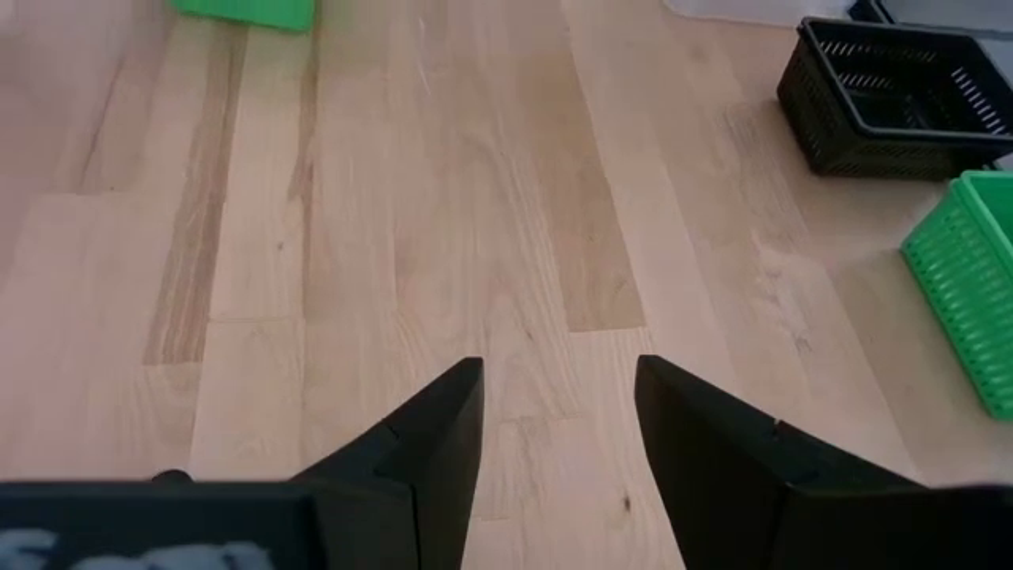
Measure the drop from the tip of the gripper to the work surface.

151 millimetres

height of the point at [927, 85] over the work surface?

25 millimetres

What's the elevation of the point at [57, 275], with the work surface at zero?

0 millimetres

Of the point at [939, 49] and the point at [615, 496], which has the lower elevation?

the point at [615, 496]

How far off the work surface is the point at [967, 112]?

35 millimetres

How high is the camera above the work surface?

253 millimetres

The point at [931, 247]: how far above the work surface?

24 millimetres

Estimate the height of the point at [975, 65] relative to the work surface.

53 millimetres

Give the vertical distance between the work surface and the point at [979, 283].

39 millimetres

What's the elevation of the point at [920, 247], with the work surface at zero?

16 millimetres

